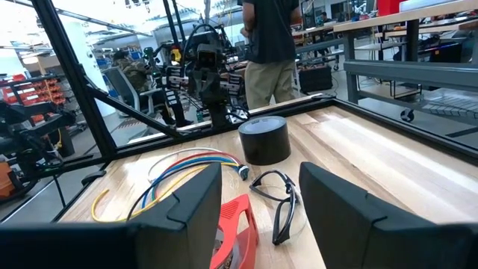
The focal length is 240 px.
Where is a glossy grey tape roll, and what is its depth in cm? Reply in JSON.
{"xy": [263, 131], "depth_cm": 48.2}
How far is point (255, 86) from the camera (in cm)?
163.6
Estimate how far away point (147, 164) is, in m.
0.658
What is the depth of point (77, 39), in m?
4.469
